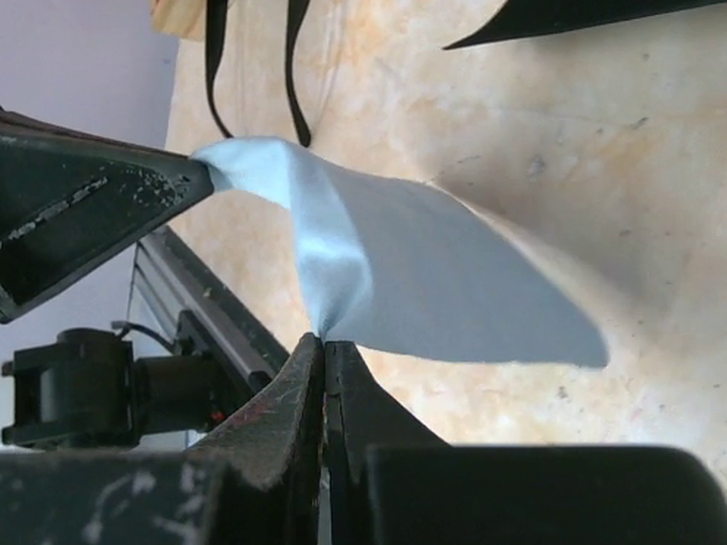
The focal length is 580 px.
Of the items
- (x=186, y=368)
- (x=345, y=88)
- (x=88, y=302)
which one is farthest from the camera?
(x=88, y=302)

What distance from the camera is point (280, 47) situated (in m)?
0.42

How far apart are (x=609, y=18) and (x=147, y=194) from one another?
159 millimetres

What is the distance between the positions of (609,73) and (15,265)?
22.1 centimetres

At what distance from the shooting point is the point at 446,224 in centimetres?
20.4

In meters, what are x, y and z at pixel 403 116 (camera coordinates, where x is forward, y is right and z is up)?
(0.303, 0.021, 0.082)

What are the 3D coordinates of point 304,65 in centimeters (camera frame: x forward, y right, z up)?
(39.0, -4.1, 14.2)

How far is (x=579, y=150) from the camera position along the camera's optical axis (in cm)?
21.8

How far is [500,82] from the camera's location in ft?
0.82

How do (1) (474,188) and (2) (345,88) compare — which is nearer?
(1) (474,188)

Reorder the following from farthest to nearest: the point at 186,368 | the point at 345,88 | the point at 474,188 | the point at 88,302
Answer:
the point at 88,302 → the point at 186,368 → the point at 345,88 → the point at 474,188

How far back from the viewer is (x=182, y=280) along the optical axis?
586 millimetres

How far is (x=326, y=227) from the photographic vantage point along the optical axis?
0.515 ft

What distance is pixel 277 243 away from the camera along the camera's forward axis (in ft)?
1.37

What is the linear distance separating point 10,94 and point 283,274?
40.1 centimetres

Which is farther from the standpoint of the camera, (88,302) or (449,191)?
(88,302)

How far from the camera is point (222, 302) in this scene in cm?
50.5

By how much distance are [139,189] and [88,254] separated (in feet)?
0.10

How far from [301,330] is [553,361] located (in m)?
0.20

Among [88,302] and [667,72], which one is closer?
[667,72]

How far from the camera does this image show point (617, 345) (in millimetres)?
205

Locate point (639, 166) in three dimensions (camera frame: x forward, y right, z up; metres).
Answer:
(0.199, 0.095, 0.037)
